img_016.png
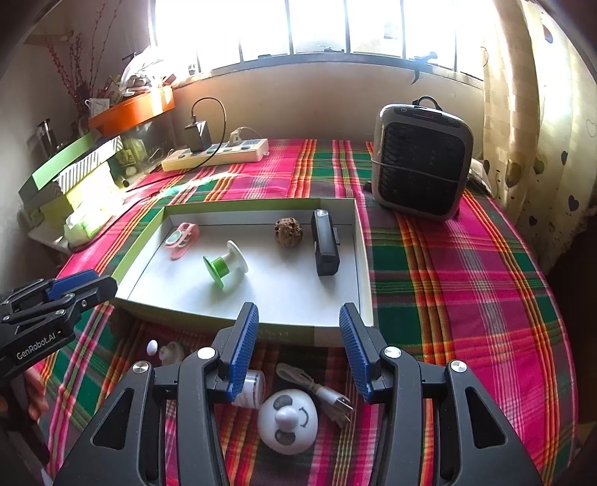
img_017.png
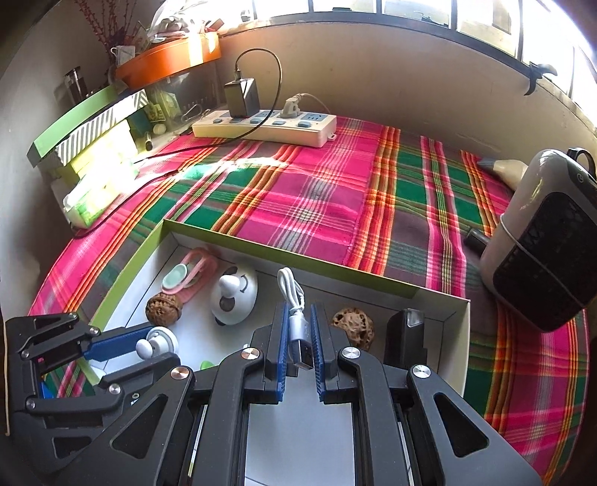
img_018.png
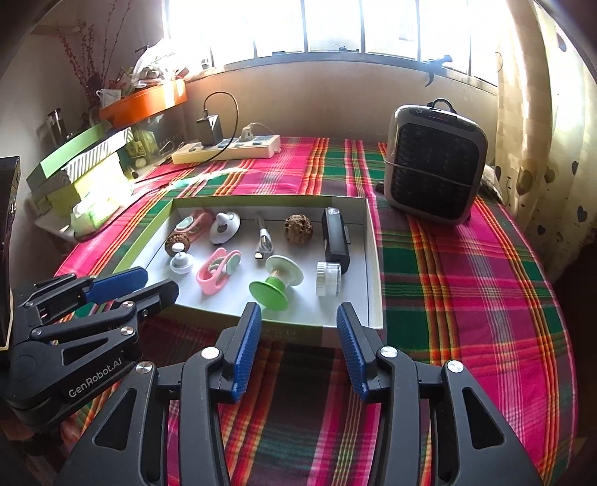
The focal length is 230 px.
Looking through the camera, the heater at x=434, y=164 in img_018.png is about 20 cm away.
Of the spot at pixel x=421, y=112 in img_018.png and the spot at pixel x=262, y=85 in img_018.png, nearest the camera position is the spot at pixel x=421, y=112 in img_018.png.
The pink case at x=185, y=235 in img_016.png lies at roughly 24 cm from the camera.
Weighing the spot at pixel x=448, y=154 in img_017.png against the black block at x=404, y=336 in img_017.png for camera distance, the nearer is the black block at x=404, y=336 in img_017.png.
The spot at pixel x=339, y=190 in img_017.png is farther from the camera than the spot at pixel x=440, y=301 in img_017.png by 11 cm.
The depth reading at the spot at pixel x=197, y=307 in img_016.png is 19 cm.
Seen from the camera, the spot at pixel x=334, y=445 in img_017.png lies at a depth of 10 cm.
